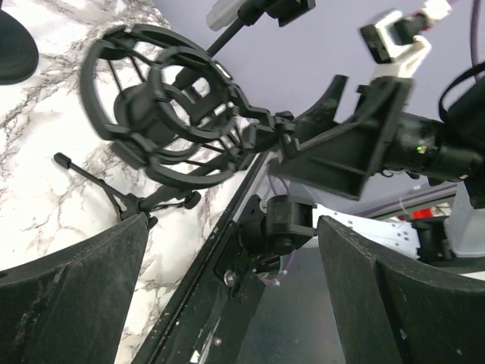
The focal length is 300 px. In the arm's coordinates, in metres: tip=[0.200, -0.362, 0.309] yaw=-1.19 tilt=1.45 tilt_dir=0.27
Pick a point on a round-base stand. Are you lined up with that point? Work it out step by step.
Round-base stand: pixel (19, 52)
Where the gripper would land, going straight down: (63, 296)
Error right in the picture ≈ -0.137 m
Error up in the picture ≈ 0.276 m
Picture right, in the arm's axes = (cos(yaw), sin(yaw)) = (cos(-1.19), sin(-1.19)) = (0.372, -0.928)
Picture up, in the arm's axes = (-sin(yaw), cos(yaw)) = (0.928, 0.372)
Move = error right × picture right + error up × picture up = -0.137 × (0.372, -0.928) + 0.276 × (0.928, 0.372) = (0.205, 0.230) m
Target = tip + move = (0.200, -0.362) + (0.205, 0.230) = (0.405, -0.132) m
Distance to move = √(0.205² + 0.230²) = 0.308 m
Lined up (within 0.02 m)? 0.308 ≥ 0.02, so no
